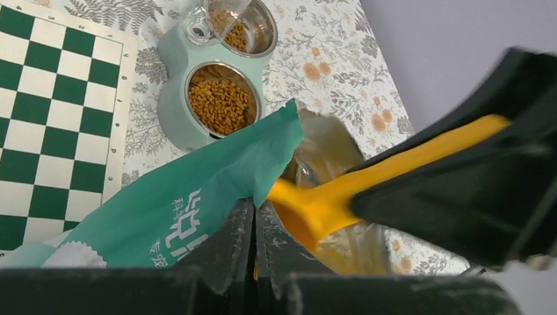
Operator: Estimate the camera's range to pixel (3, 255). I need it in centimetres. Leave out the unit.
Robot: 37.4
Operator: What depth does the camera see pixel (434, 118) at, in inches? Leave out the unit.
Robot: 33.9
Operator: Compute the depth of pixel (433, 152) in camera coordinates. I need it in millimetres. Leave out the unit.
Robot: 198
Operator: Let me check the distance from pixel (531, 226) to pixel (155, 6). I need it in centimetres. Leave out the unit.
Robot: 57.7
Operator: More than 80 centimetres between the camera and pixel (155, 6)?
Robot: No.
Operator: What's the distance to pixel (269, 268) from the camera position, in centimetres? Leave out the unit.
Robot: 8.1
